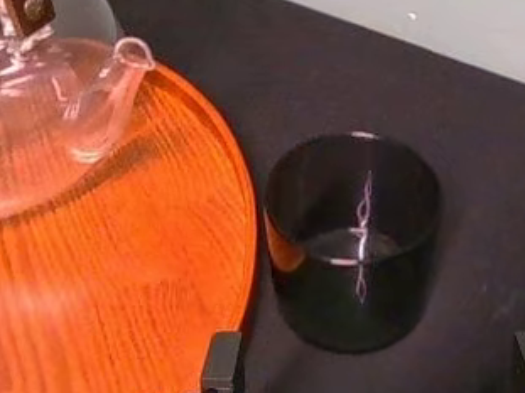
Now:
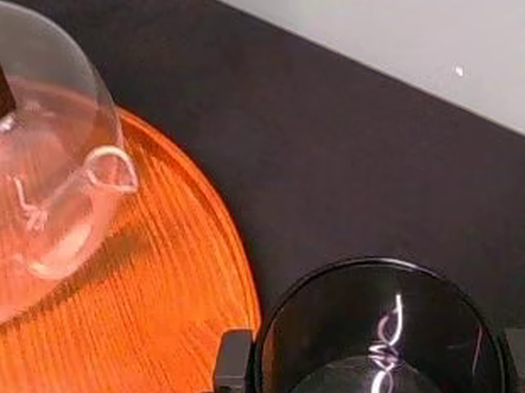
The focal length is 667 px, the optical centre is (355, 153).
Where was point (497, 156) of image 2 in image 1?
[445, 79]
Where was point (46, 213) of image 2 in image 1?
[78, 105]
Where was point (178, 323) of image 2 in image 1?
[184, 203]
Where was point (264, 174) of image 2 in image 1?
[250, 99]
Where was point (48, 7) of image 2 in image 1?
out of view
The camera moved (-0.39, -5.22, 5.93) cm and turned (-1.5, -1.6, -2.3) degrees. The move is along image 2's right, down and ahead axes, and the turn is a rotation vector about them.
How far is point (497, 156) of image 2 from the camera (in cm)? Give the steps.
Match in image 1: (445, 79)
Lens distortion: small
Without the rotation = (445, 79) rotated by (1.5, 1.6, 2.3) degrees = (468, 65)
Parallax in y = 65 − 156 = -91 px
Pixels from centre = 65 − 153 = -88 px
Depth = (focal length × move down − pixels from centre × move ahead) / parallax = (667 × (-5.22) − (-88) × 5.93) / (-91) = (-3481.74 − (-521.84)) / (-91) = -2959.9 / (-91) = 32.5 cm
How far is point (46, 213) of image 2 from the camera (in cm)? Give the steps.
Match in image 1: (78, 105)
Lens distortion: small
Without the rotation = (78, 105) rotated by (1.5, 1.6, 2.3) degrees = (101, 77)
Parallax in y = 77 − 213 = -136 px
Pixels from centre = 77 − 153 = -76 px
Depth = (focal length × move down − pixels from centre × move ahead) / parallax = (667 × (-5.22) − (-76) × 5.93) / (-136) = (-3481.74 − (-450.68)) / (-136) = -3031.06 / (-136) = 22.3 cm
